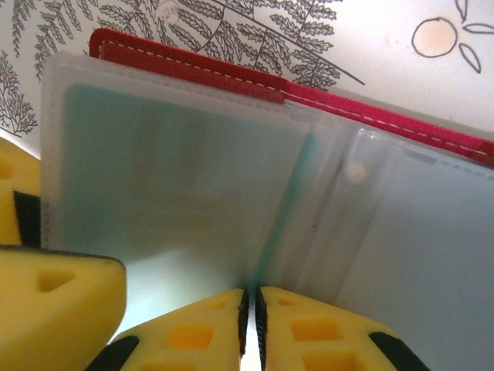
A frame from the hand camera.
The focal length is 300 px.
Based on the hand-eye camera, up or down to aim at the teal card located at column 284, row 202? up
